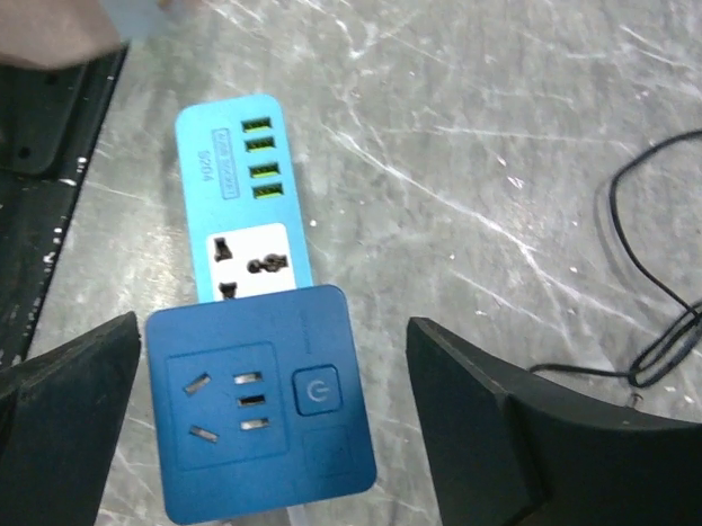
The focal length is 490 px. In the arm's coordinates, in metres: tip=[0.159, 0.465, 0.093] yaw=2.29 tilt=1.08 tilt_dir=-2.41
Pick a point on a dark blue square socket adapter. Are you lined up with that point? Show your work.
Dark blue square socket adapter: pixel (257, 401)
Spot straight below the gripper: (272, 329)
Gap right in the picture ≈ -0.004 m
Gap up in the picture ≈ -0.021 m
Picture right, in the arm's axes = (cos(yaw), sin(yaw)) = (cos(2.29), sin(2.29)) = (-0.659, 0.752)
Picture up, in the arm's axes = (-sin(yaw), cos(yaw)) = (-0.752, -0.659)
Move = gap right × picture right + gap up × picture up = -0.004 × (-0.659, 0.752) + (-0.021) × (-0.752, -0.659) = (0.018, 0.011) m
New position = tip + move = (0.159, 0.465) + (0.018, 0.011) = (0.177, 0.476) m
Distance to move = √(0.018² + 0.011²) = 0.021 m
Lined up (within 0.02 m)? 0.021 ≥ 0.02, so no
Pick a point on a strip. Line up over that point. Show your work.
Strip: pixel (242, 192)
Spot straight below the gripper: (272, 329)
Gap right in the picture ≈ -0.017 m
Gap up in the picture ≈ 0.063 m
Picture right, in the arm's axes = (cos(yaw), sin(yaw)) = (cos(2.29), sin(2.29)) = (-0.659, 0.752)
Picture up, in the arm's axes = (-sin(yaw), cos(yaw)) = (-0.752, -0.659)
Move = gap right × picture right + gap up × picture up = -0.017 × (-0.659, 0.752) + 0.063 × (-0.752, -0.659) = (-0.036, -0.054) m
New position = tip + move = (0.159, 0.465) + (-0.036, -0.054) = (0.123, 0.411) m
Distance to move = √((-0.036)² + (-0.054)²) = 0.065 m
Already lined up (within 0.02 m)? 0.065 ≥ 0.02, so no
